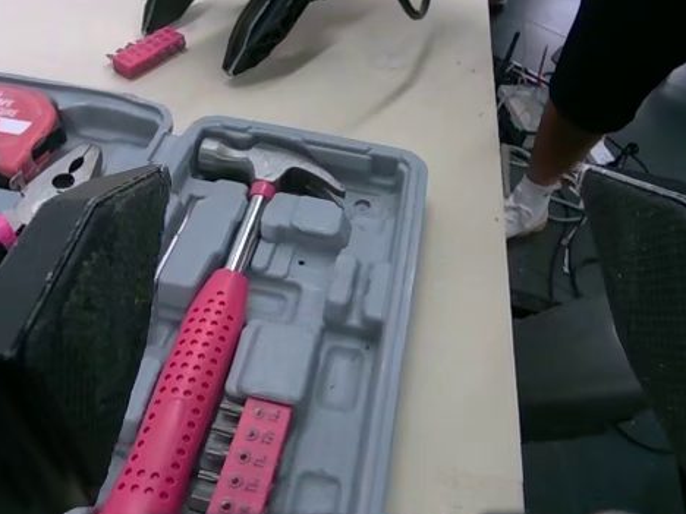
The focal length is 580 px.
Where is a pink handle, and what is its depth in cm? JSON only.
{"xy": [148, 491], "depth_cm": 17.0}
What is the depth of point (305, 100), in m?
0.354
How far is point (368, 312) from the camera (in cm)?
22.4
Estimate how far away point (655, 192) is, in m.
0.077
